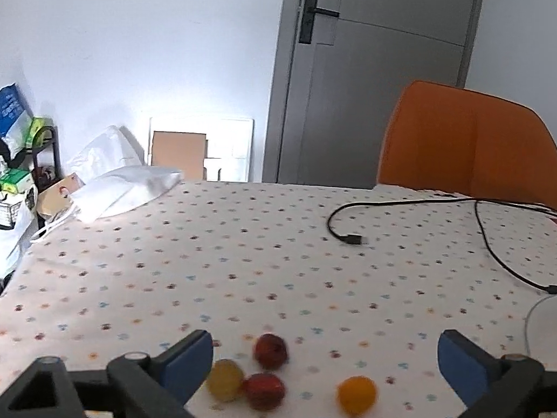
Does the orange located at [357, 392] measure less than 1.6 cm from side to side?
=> No
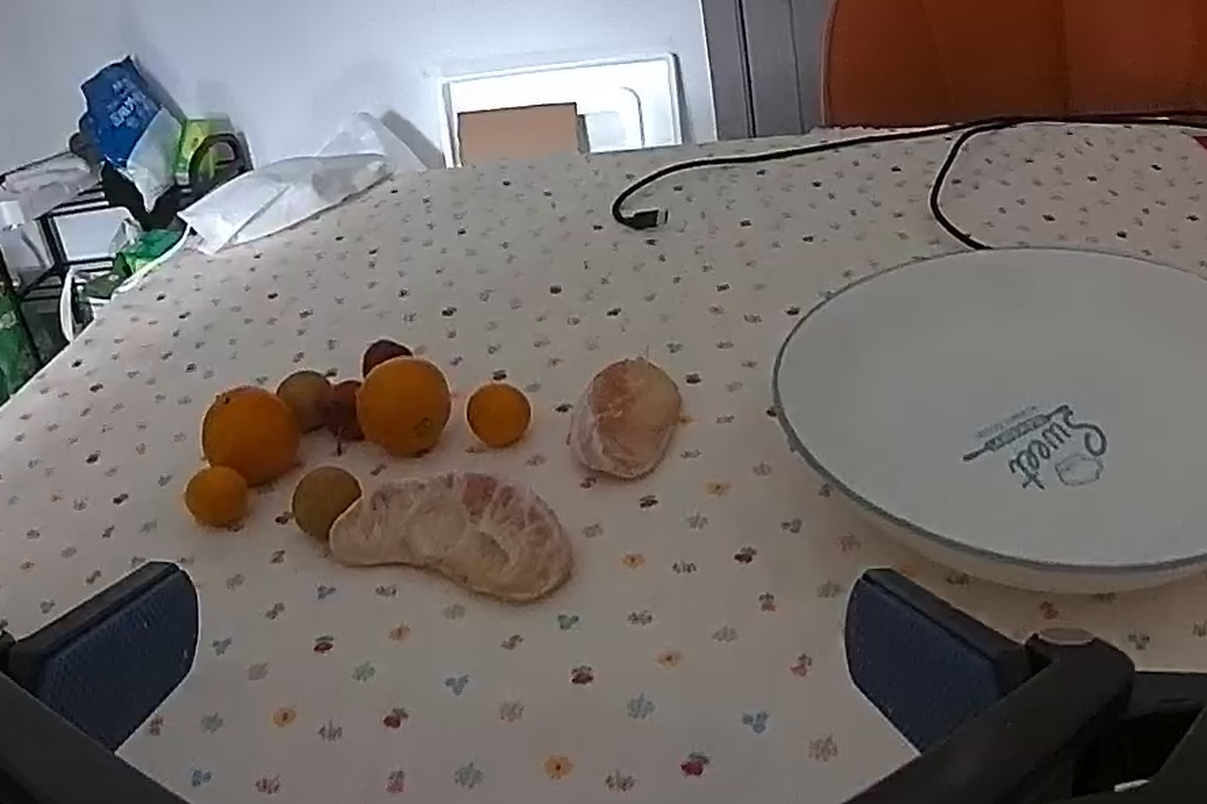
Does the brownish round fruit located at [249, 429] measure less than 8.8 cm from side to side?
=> Yes
